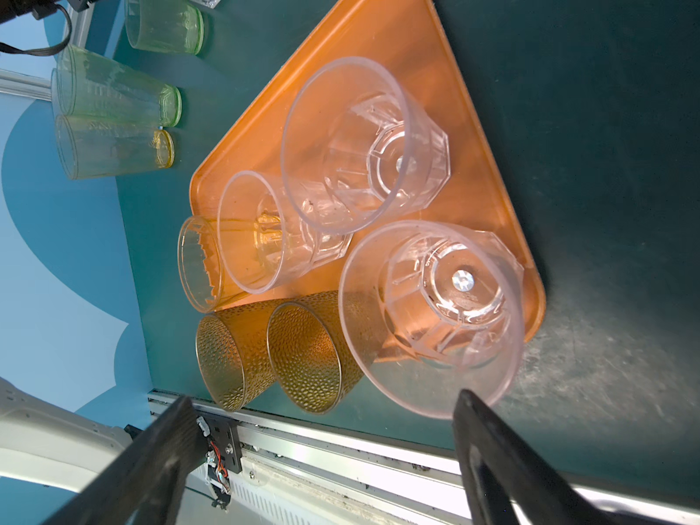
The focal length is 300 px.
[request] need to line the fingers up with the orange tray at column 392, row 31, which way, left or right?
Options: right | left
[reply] right
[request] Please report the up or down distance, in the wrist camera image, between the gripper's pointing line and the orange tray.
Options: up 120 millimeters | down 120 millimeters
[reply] up 120 millimeters
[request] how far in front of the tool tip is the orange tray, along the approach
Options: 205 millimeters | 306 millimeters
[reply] 205 millimeters
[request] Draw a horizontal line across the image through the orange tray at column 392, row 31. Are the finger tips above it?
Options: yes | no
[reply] no
